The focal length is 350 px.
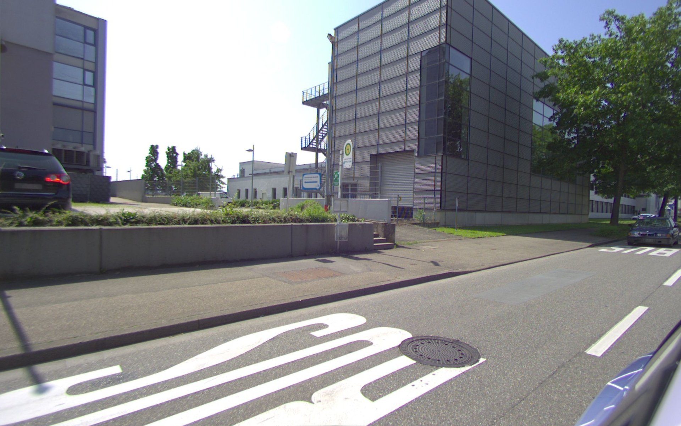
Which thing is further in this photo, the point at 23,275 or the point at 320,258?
the point at 320,258

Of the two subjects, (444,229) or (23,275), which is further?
(444,229)

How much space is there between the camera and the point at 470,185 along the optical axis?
23861 mm

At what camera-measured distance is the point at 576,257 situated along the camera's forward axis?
458 inches

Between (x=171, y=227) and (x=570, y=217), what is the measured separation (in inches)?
1674

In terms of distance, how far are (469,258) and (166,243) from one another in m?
8.06

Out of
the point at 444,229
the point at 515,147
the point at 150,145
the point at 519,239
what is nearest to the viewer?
the point at 519,239

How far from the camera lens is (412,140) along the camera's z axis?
2328 centimetres

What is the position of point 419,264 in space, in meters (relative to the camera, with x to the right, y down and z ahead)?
(2.12, 1.36, 8.92)

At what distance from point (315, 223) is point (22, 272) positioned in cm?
612

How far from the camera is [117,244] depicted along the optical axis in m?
6.63

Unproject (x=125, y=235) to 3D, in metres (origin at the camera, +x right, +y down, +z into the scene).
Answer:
(-4.02, 0.50, 6.73)

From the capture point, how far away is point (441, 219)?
71.2 feet

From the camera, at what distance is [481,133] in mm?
24682

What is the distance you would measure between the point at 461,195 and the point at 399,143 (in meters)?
5.31

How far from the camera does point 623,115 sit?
23.3 meters

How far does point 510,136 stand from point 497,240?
1531cm

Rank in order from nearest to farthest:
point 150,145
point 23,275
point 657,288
point 23,275 < point 657,288 < point 150,145

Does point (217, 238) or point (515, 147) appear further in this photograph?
point (515, 147)

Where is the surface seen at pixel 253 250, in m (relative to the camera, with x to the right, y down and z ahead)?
(-1.99, 0.96, 8.48)

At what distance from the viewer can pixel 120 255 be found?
6.65 metres

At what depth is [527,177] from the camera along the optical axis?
30.3m

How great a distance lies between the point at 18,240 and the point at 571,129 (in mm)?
28585
